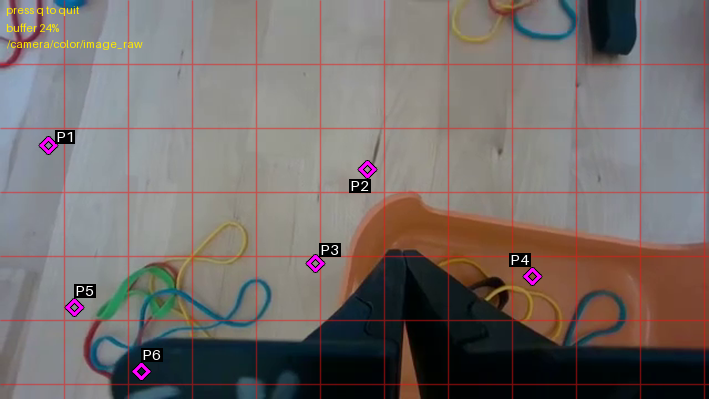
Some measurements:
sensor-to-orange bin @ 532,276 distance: 0.241 m.
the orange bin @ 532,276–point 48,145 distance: 0.380 m.
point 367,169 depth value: 0.263 m.
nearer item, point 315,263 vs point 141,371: Point 141,371.
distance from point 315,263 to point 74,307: 0.185 m.
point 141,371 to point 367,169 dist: 0.232 m.
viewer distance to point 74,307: 0.264 m.
